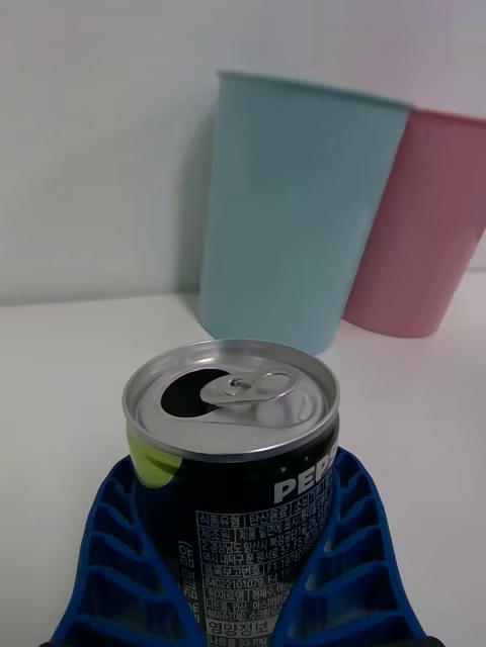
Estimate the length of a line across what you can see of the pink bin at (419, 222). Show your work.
True size ≈ 22.3 cm
Edges: (393, 336), (465, 118)
Size in pixels = sqrt((465 - 393)^2 + (336 - 118)^2) = 230 px
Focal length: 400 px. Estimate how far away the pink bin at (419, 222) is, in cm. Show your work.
Distance = focal length * true size / size in pixels = 400 * 22.3 / 230 = 38.8 cm
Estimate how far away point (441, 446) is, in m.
0.30
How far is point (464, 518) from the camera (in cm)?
24.7
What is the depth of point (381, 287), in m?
0.43
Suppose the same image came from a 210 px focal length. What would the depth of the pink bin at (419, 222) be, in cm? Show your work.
Distance = focal length * true size / size in pixels = 210 * 22.3 / 230 = 20.4 cm
